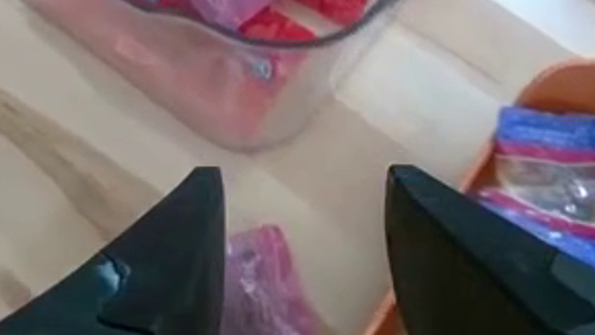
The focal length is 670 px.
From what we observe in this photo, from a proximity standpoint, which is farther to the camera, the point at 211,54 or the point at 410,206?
the point at 211,54

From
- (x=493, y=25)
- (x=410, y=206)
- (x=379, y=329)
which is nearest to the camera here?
(x=410, y=206)

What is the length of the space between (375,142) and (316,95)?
30mm

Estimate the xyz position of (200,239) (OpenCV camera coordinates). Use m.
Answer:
(-0.011, 0.008, 0.078)

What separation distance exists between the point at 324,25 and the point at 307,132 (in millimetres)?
47

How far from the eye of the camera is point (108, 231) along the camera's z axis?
247mm

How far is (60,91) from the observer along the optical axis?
0.262m

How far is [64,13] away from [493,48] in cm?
18.5

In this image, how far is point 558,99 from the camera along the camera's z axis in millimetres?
237

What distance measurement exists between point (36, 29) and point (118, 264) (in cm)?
22.9

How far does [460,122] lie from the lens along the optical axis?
281 mm

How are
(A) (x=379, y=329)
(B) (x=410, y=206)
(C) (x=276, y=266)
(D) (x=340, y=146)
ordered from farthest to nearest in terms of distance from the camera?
(D) (x=340, y=146) > (C) (x=276, y=266) > (A) (x=379, y=329) > (B) (x=410, y=206)

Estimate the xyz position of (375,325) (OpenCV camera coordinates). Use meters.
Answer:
(0.023, 0.047, 0.210)

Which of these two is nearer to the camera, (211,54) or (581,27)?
(211,54)

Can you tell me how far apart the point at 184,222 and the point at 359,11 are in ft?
0.724

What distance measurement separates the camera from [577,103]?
0.238 meters

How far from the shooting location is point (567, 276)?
7.3 cm

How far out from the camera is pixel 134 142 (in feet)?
0.850

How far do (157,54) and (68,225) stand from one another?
0.075 m

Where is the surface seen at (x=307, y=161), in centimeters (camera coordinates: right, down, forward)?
(0.4, -0.3, 26.7)

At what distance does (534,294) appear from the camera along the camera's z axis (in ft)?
0.227

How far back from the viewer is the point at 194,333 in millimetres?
75

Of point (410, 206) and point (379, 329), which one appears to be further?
point (379, 329)
